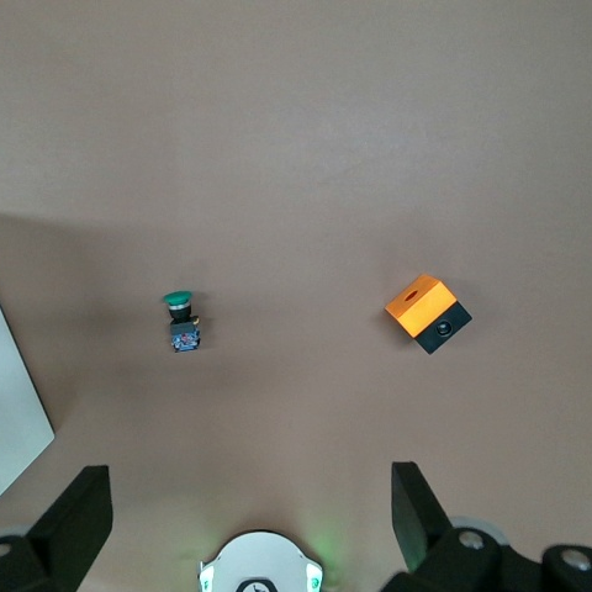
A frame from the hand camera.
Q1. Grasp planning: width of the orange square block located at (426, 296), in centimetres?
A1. Probably around 7.3 centimetres.

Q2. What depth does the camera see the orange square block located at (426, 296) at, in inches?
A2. 23.4 inches or so.

